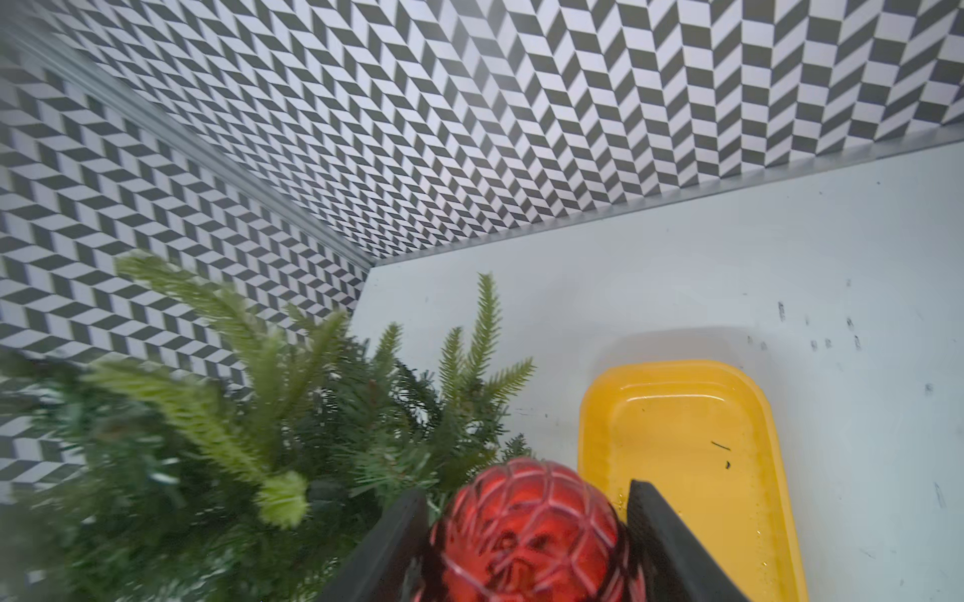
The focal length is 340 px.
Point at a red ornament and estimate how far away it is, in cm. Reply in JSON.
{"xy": [521, 532], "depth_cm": 7.1}
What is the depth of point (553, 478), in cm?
7.9
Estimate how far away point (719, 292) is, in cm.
38.8
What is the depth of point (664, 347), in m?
0.392
